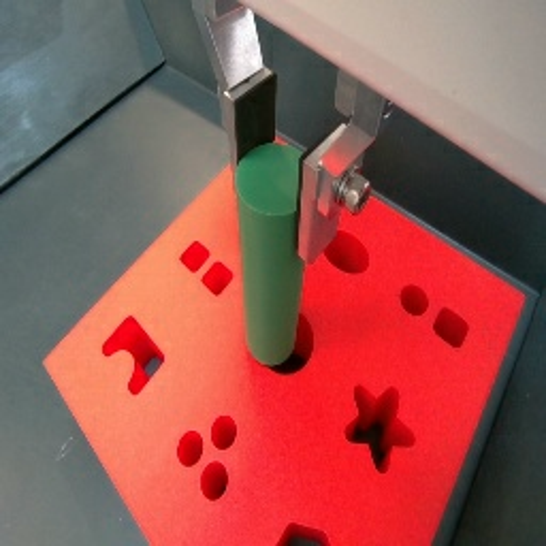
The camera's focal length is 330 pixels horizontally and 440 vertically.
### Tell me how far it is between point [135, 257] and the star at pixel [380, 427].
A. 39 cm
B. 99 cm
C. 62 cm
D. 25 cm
D.

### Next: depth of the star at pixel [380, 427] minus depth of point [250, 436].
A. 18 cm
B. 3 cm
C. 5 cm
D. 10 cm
B.

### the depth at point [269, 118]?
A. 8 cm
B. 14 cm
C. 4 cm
B.

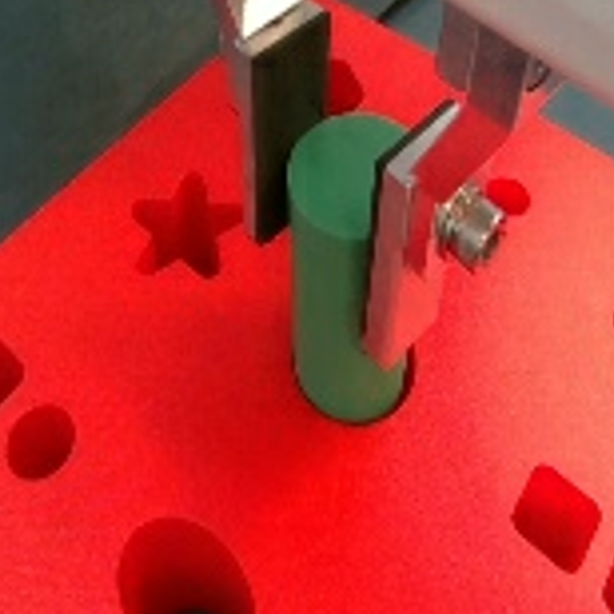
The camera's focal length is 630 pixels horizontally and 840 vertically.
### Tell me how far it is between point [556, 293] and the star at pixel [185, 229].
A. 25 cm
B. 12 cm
B.

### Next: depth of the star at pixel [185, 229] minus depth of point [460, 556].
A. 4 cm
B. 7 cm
B.

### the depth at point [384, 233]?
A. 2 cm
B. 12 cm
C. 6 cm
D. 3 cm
B.

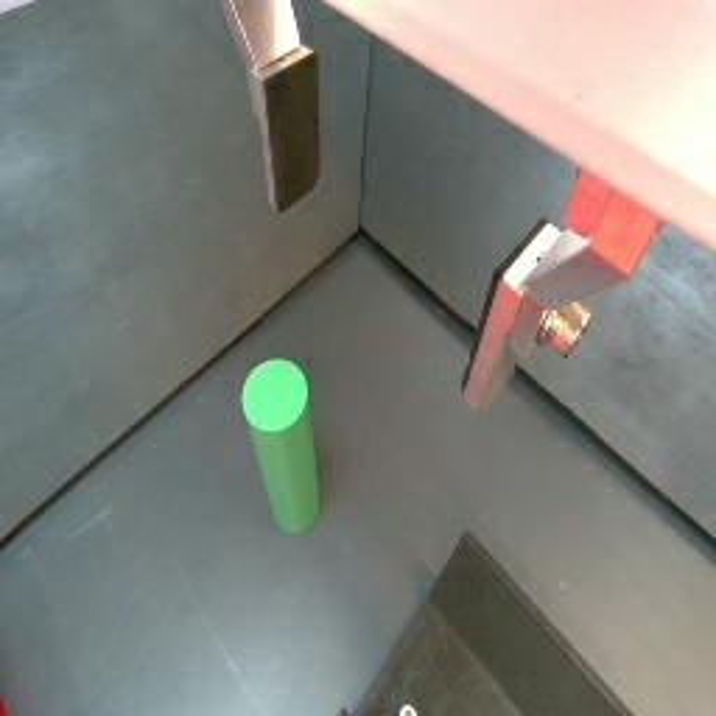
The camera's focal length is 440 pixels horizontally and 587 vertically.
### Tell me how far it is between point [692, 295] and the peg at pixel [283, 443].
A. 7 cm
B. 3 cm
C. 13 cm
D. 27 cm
D.

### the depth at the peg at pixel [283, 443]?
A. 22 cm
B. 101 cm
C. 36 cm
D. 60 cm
A.

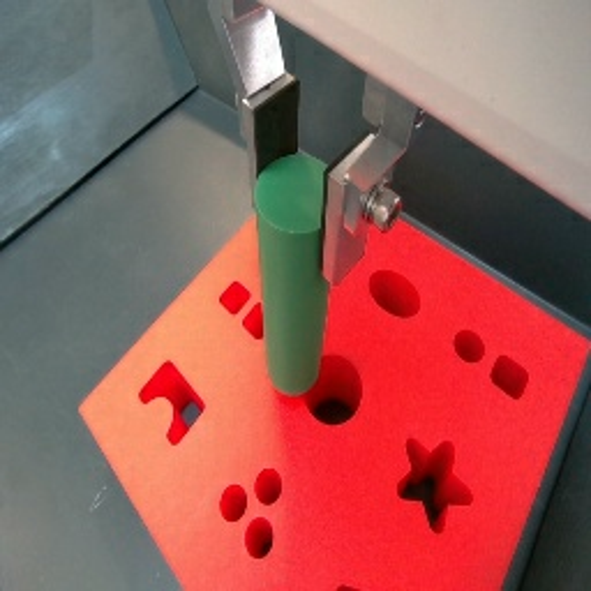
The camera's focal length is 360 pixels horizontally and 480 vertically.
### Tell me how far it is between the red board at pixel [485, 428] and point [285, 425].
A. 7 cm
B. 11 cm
B.

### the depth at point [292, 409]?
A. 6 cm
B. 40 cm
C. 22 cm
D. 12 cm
C.

